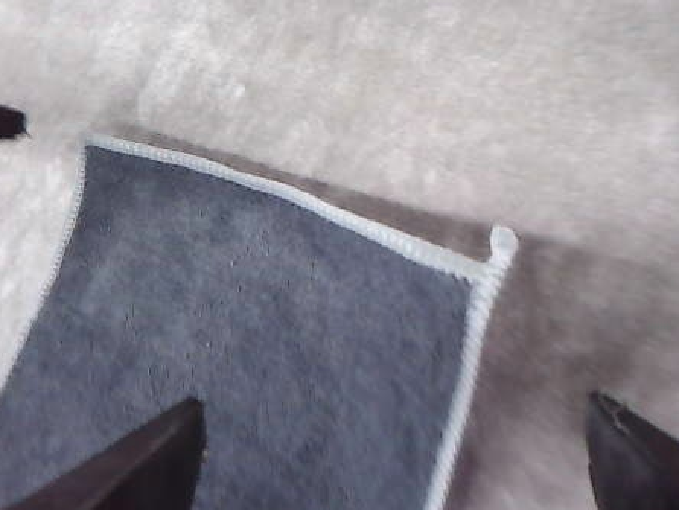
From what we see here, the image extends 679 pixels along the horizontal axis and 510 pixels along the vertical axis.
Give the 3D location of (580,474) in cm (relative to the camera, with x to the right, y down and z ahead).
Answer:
(6.2, 5.7, 17.5)

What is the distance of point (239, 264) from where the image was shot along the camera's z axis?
27.6 cm

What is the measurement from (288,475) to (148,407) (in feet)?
0.258

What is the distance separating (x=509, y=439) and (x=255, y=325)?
0.358 ft

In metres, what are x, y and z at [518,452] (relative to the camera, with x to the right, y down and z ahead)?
(0.049, 0.054, 0.186)

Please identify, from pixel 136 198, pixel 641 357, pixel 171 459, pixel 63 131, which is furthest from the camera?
pixel 63 131

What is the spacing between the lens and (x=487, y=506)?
0.612 feet

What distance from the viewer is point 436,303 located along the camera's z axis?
216mm

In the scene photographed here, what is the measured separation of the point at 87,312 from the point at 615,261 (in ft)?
0.779

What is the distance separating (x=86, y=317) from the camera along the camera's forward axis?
1.067ft

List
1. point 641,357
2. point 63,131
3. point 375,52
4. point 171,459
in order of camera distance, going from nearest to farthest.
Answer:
point 171,459 → point 641,357 → point 375,52 → point 63,131

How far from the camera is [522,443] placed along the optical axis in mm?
186

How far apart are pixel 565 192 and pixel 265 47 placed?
16.8 cm

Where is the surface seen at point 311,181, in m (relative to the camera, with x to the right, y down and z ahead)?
(-0.011, -0.028, 0.269)

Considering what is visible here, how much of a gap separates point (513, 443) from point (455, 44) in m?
0.142

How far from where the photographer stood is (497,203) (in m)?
0.216

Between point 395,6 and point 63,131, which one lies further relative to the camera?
point 63,131

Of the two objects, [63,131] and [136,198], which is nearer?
[136,198]

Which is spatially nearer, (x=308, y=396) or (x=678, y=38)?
(x=678, y=38)

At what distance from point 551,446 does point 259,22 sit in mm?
233

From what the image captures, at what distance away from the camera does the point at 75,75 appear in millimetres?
411

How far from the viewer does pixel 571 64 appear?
8.51 inches

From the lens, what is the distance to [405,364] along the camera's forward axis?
0.708 feet
